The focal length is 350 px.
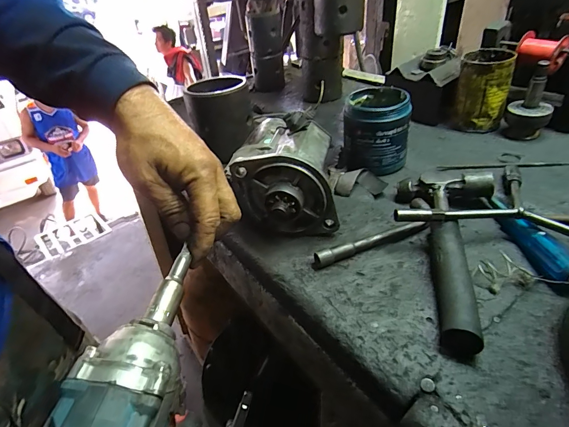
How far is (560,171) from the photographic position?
0.48 m

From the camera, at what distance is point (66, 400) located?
0.587 ft

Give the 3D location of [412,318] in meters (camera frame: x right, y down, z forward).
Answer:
(0.112, 0.093, 0.309)

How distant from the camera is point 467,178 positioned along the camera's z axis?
16.81 inches

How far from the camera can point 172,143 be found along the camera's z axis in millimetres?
275

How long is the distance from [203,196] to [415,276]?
0.733ft

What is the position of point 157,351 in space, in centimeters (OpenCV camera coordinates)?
(-7.8, 8.4, 20.8)

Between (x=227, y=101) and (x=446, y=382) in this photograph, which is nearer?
(x=446, y=382)

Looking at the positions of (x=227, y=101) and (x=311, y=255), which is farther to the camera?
(x=227, y=101)

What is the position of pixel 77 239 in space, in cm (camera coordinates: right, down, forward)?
(-121.0, 15.2, 197.8)

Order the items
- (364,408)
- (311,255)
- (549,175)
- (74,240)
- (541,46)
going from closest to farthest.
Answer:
(364,408) → (311,255) → (549,175) → (541,46) → (74,240)

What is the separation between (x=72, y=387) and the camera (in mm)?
182

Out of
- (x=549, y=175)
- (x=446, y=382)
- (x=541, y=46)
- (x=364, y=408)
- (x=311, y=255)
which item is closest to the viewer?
(x=446, y=382)

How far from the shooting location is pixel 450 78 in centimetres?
59.7

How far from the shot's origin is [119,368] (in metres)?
0.19

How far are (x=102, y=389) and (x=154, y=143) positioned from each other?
0.18 meters

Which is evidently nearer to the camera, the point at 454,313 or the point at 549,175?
the point at 454,313

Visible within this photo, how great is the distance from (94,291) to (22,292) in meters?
1.15

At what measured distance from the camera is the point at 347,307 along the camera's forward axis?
0.33 m

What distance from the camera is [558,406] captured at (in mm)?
241

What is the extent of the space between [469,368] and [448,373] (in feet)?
0.06

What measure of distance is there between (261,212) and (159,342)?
0.23m

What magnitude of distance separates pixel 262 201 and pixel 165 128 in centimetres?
16.5
